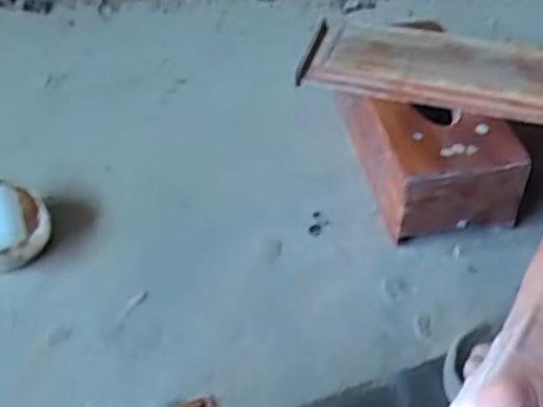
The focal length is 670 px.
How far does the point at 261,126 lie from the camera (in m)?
0.75

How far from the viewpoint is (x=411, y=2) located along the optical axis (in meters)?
0.96

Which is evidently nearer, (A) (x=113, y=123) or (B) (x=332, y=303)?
(B) (x=332, y=303)

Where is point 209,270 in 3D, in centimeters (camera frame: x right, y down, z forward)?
(-6.0, 6.5, 65.1)

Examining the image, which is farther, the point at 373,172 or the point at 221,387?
the point at 373,172

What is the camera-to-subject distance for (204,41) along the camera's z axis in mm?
939

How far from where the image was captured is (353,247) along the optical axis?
2.168ft

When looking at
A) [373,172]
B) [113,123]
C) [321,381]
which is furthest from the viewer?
[113,123]

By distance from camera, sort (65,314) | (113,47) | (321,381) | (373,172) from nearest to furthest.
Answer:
1. (321,381)
2. (65,314)
3. (373,172)
4. (113,47)

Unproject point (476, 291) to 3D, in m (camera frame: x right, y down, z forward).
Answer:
(0.190, 0.082, 0.619)

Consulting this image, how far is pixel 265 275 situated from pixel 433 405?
0.20 m

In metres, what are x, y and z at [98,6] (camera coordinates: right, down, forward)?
(-0.259, -0.296, 1.011)

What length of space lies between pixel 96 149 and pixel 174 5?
1.088ft

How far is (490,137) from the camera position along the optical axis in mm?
629

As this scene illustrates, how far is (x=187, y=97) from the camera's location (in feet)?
2.82

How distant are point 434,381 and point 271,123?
33.9cm

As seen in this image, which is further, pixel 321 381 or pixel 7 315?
pixel 7 315

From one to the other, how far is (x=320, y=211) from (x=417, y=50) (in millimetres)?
198

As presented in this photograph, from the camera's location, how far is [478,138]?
2.060ft

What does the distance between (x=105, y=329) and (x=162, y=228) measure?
0.13m

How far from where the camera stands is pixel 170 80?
35.00 inches

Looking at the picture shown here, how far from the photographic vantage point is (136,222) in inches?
27.84

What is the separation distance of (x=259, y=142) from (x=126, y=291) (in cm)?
21.9
